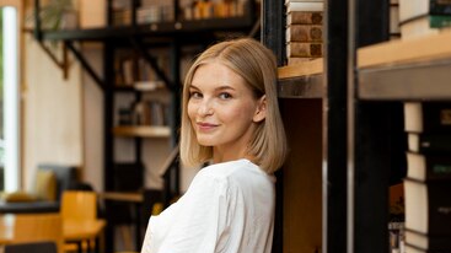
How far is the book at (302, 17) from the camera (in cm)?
228.9
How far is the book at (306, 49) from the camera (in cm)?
230.7
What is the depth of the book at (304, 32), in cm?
230.3
